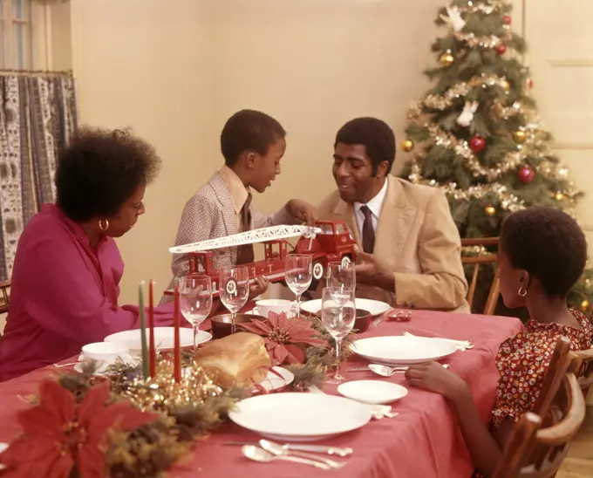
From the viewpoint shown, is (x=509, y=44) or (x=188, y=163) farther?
(x=188, y=163)

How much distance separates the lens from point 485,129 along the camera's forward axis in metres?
4.32

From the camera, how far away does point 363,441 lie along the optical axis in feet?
4.66

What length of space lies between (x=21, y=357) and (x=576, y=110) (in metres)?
3.61

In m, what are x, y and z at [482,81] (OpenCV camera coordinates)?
(1.00, -0.84, 4.29)

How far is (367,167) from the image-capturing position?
3172 millimetres

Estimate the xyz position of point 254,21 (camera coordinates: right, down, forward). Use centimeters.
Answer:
(-28, -146, 535)

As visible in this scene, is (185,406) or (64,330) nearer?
(185,406)

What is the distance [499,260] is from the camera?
2.07m

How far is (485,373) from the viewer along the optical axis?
2098 mm

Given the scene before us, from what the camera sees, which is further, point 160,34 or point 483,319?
point 160,34

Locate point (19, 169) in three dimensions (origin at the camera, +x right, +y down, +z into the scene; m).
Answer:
(-1.34, -0.34, 3.87)

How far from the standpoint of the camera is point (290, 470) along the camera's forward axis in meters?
1.28

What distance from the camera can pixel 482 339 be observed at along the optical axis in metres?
2.29

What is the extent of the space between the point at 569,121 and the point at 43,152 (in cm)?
296

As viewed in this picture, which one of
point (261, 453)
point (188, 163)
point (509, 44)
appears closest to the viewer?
point (261, 453)

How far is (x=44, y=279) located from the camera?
218 centimetres

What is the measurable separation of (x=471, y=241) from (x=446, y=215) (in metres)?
0.52

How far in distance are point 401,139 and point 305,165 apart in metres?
0.66

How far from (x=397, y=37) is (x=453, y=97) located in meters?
0.89

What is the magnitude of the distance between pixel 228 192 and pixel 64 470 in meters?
1.98

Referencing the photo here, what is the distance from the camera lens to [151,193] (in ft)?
16.2

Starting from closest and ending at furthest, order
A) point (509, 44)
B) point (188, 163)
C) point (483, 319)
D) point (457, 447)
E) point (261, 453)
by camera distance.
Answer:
point (261, 453), point (457, 447), point (483, 319), point (509, 44), point (188, 163)
